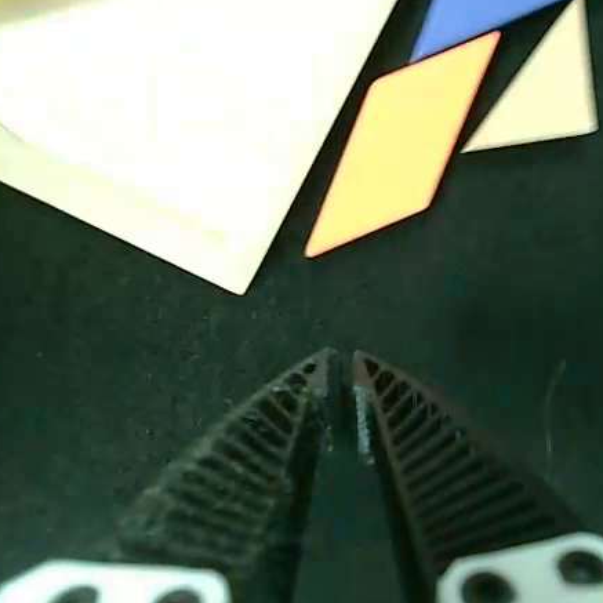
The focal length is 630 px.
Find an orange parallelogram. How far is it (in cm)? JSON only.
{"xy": [403, 146], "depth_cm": 16.8}
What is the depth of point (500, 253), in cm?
18.2
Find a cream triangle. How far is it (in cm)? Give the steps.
Position in the image: (545, 97)
Endpoints: (519, 71), (598, 127)
Size in pixels = √((598 - 519)² + (127 - 71)²) = 97 px
Actual size ≈ 2.7 cm
Distance from the camera = focal length · actual size / size in pixels = 630 · 2.7 / 97 = 17.5 cm
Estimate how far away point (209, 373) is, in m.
0.18
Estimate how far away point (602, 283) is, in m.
0.19
